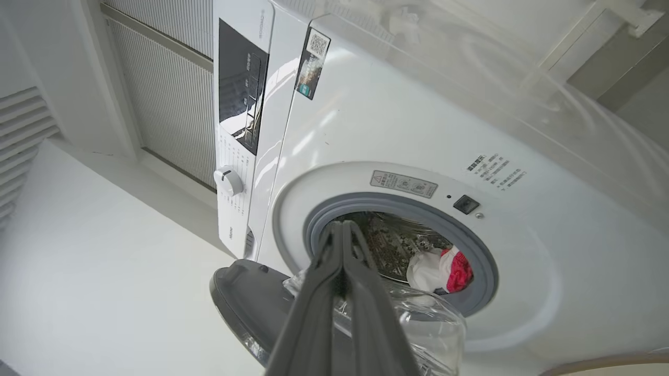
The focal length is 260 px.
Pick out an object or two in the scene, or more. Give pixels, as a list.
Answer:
- clothes (443, 269)
- washing machine door (245, 293)

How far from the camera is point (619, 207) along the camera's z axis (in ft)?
0.70
